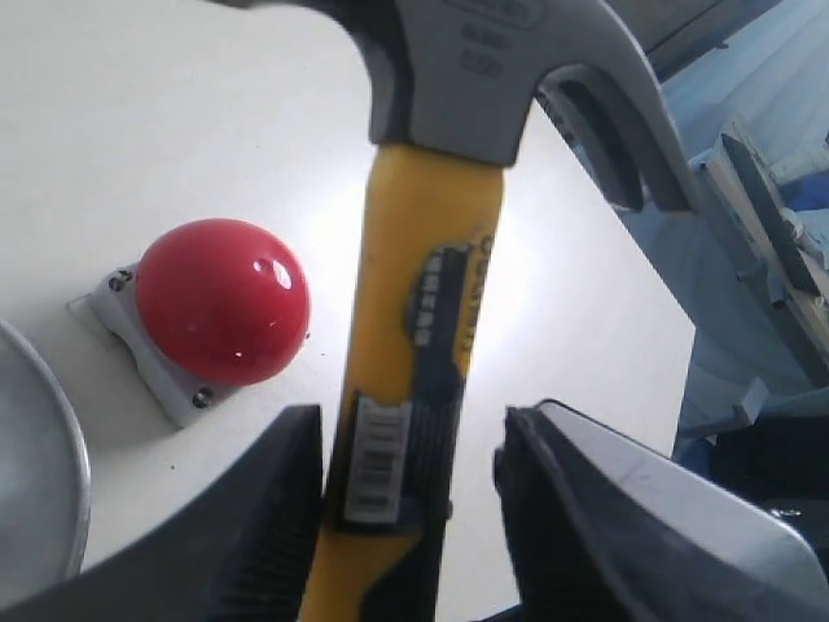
**Question:** What side-to-side motion aligns the claw with the red button (m)?
**Answer:** 0.088 m to the left, more or less.

**Question:** Per the end effector's camera, does it need to go up or down to point at the plate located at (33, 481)?
**Answer:** Nudge it down.

**Question:** Which way must you shift to be aligned with the plate: left or right?
**Answer:** Left.

**Question:** How far off is the red button from whoever took this picture (m)?
**Answer:** The camera is 0.292 m from the red button.

